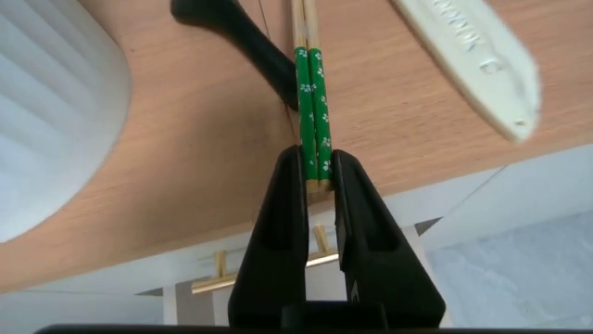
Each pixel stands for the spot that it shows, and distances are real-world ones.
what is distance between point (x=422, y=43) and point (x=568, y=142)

9.9 cm

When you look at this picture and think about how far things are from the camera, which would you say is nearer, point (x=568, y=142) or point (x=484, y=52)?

Point (x=568, y=142)

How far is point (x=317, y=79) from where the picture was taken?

15.1 cm

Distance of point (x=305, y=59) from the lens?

15.6 cm

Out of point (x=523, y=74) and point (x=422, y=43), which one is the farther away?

Point (x=422, y=43)

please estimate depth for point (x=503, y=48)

18.0 cm

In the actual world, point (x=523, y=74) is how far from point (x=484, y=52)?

2.5 cm

